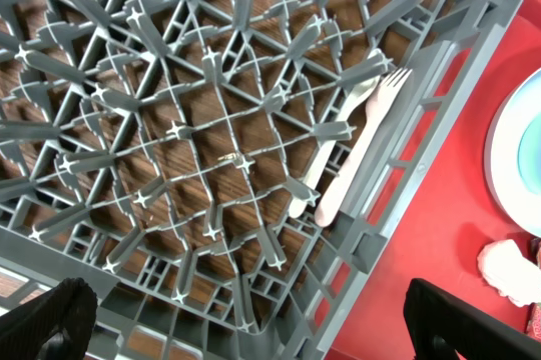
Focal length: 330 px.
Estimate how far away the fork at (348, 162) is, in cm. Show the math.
Real span: about 15.7 cm
Edge pixels: (317, 223), (399, 68)
Apparent span = sqrt((399 - 317)^2 + (223 - 68)^2) = 175 px
Depth = focal length * real span / apparent span = 330 * 15.7 / 175 = 29.6 cm
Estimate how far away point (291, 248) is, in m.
0.320
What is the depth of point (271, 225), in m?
0.313
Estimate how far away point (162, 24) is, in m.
0.280
